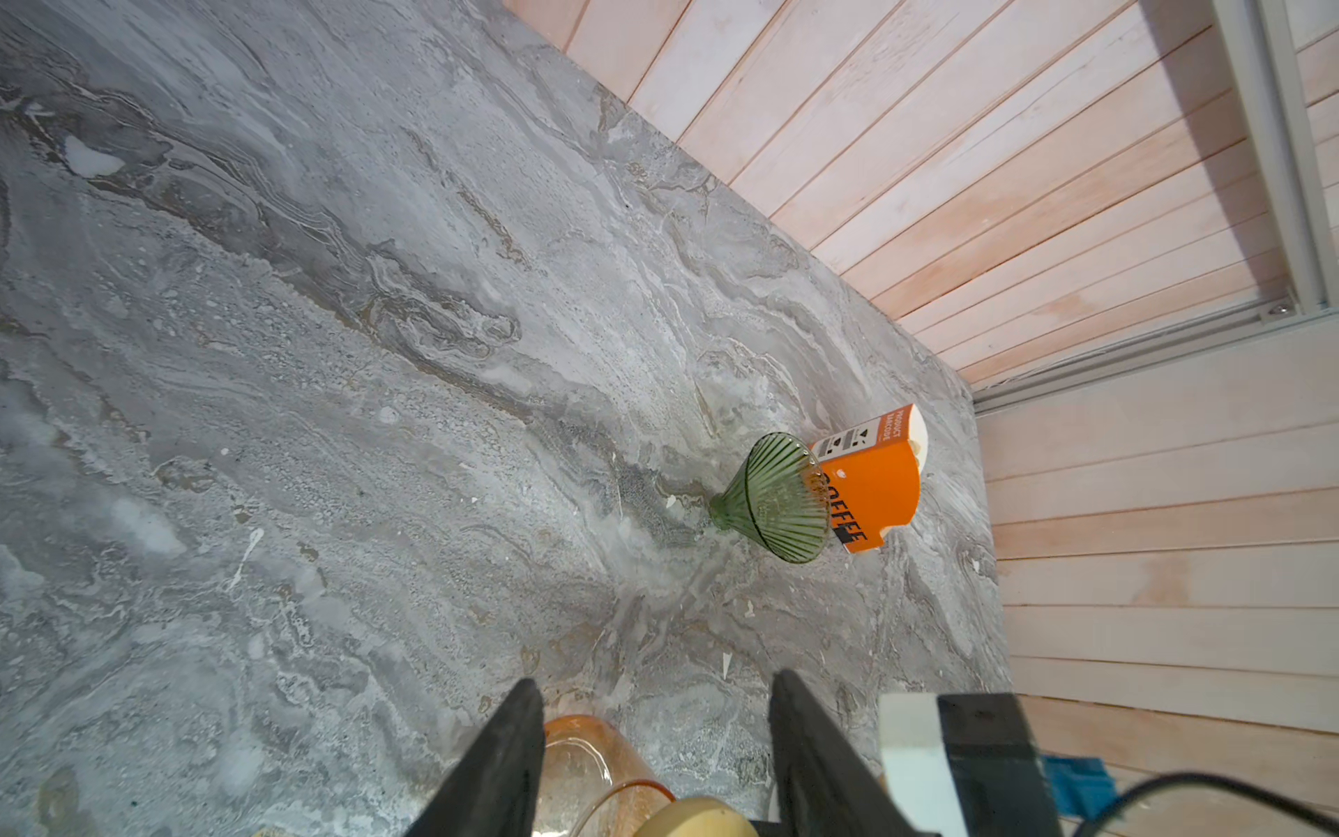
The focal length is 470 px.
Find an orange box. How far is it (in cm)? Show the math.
Location: (872, 460)
Edges: (864, 422), (892, 527)
Apparent span = √((892 − 864)² + (527 − 422)²) = 109 px
True span ≈ 10.2 cm
Depth = focal length × true span ÷ apparent span = 470 × 10.2 ÷ 109 = 44.0 cm
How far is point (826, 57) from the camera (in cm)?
43.9
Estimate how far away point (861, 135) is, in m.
0.497
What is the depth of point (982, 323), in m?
0.717
